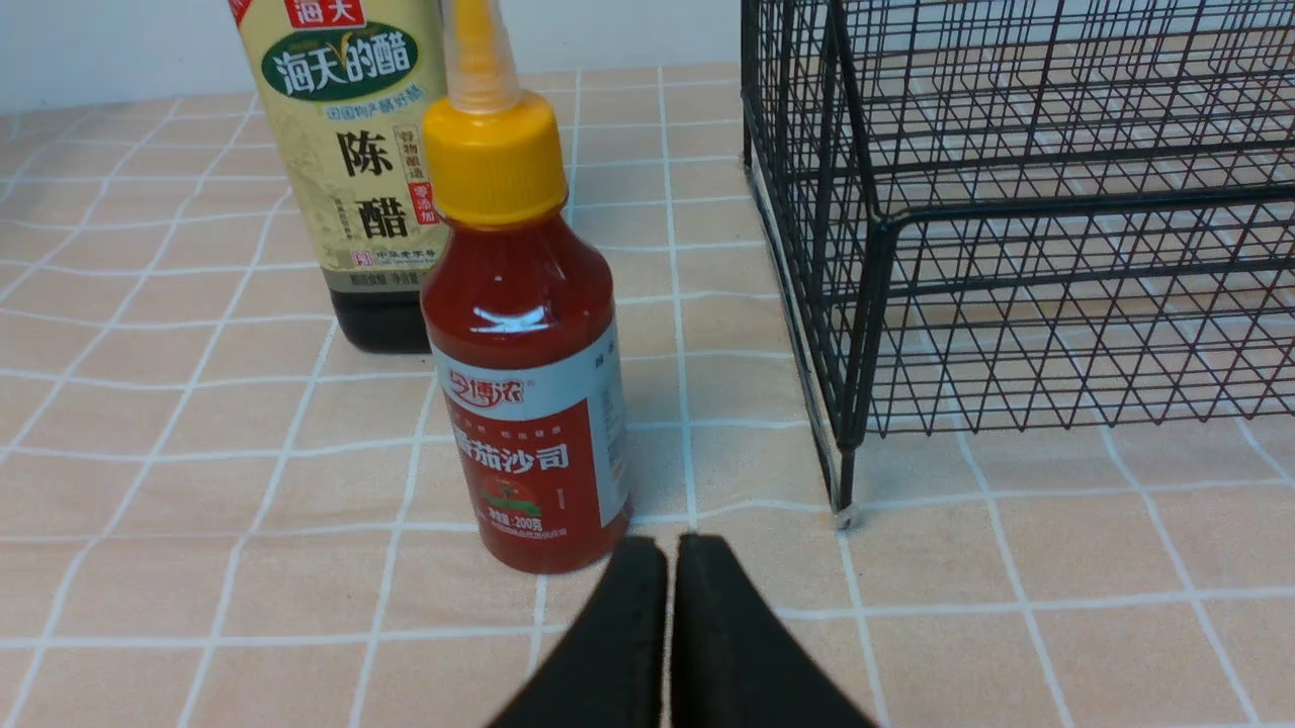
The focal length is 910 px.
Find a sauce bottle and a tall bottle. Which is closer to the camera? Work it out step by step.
Sauce bottle: pixel (519, 304), depth: about 22.0 cm
Tall bottle: pixel (344, 54), depth: about 27.8 cm
Comparison: 22.0 < 27.8
Closer: sauce bottle
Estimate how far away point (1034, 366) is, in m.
0.35
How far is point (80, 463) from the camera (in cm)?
32.8
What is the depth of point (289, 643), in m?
0.27
